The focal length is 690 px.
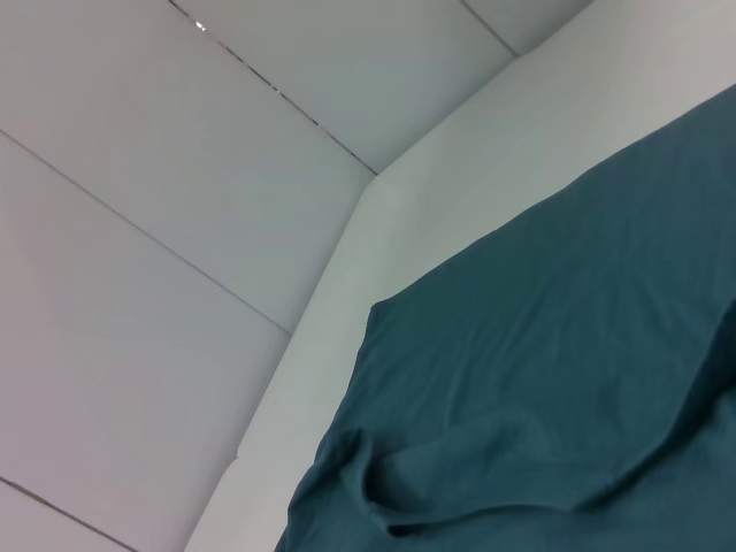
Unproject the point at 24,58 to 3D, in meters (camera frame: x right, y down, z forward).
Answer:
(-0.493, -0.311, 0.989)

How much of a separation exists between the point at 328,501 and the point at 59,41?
78.5 cm

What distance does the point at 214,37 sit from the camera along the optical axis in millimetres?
1146

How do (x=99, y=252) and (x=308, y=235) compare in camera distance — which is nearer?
(x=99, y=252)

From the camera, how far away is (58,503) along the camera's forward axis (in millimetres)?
847

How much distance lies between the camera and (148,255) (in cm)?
100.5

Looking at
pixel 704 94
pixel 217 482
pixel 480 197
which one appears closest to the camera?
pixel 704 94

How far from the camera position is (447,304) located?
0.698m

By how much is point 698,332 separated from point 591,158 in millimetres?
280

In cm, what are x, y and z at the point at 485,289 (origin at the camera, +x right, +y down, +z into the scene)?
(10.3, 0.9, 64.9)

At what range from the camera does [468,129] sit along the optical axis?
3.301ft

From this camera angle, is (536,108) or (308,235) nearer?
(536,108)

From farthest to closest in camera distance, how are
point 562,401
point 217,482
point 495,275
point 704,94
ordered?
point 217,482 → point 495,275 → point 704,94 → point 562,401

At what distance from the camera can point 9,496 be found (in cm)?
82.1

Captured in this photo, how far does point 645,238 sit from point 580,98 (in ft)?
0.991

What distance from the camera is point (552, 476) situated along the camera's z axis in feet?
1.394

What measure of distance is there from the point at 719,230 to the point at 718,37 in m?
0.242

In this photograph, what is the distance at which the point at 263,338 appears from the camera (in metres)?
1.075

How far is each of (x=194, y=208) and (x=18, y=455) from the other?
419 mm

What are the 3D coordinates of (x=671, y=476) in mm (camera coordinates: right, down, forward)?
(148, 99, 353)

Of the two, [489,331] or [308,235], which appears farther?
[308,235]

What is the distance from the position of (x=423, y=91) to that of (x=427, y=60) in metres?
0.056

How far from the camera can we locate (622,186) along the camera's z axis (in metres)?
0.566
